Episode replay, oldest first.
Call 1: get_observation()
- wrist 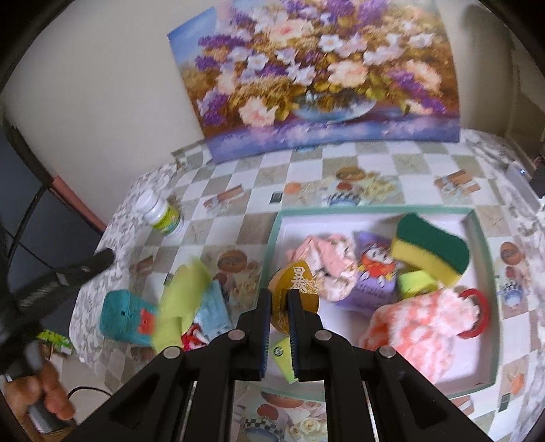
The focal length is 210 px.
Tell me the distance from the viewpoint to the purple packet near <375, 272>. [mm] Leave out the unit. 216
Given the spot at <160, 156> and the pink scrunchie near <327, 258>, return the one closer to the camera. pink scrunchie near <327, 258>
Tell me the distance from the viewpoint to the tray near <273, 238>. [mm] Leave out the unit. 288
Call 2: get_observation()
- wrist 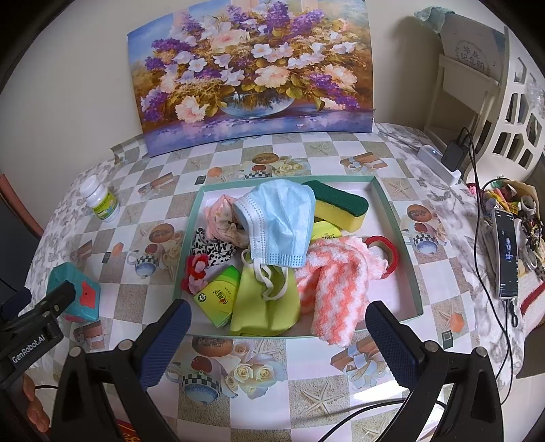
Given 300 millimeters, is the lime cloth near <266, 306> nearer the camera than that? yes
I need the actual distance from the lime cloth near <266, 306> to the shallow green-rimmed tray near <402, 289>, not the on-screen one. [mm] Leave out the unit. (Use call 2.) 176
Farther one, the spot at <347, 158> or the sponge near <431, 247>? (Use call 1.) spot at <347, 158>
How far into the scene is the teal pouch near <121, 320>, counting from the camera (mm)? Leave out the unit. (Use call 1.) 222
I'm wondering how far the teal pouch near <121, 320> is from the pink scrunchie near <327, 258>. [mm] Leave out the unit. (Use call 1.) 290
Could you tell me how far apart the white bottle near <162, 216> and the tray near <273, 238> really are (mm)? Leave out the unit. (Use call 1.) 231
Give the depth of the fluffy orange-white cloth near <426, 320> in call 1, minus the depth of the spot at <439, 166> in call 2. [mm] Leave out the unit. -210
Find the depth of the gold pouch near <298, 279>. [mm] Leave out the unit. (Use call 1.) 138
